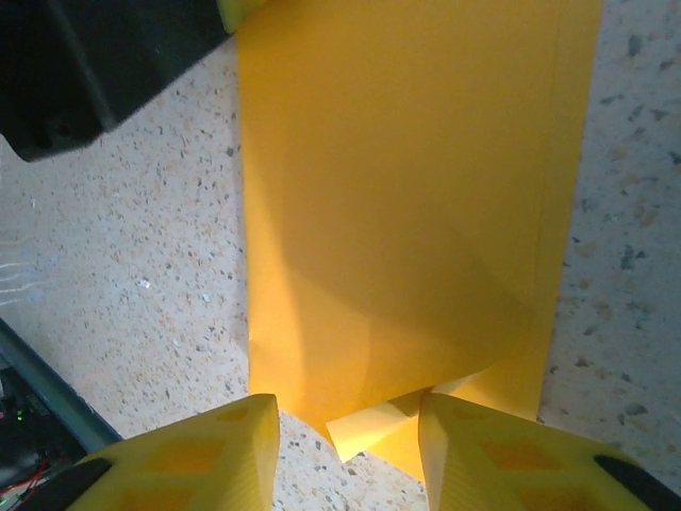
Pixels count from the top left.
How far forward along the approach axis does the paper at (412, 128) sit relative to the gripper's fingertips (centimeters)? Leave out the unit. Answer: 3.8
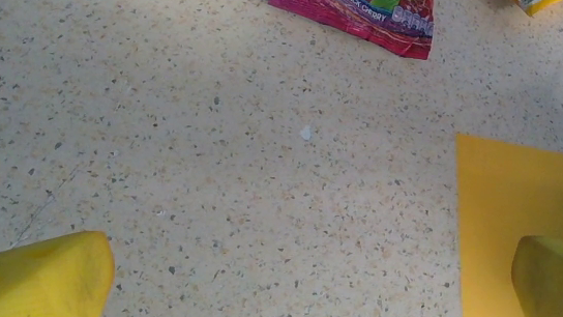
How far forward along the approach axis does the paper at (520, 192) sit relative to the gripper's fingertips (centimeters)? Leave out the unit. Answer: 18.2
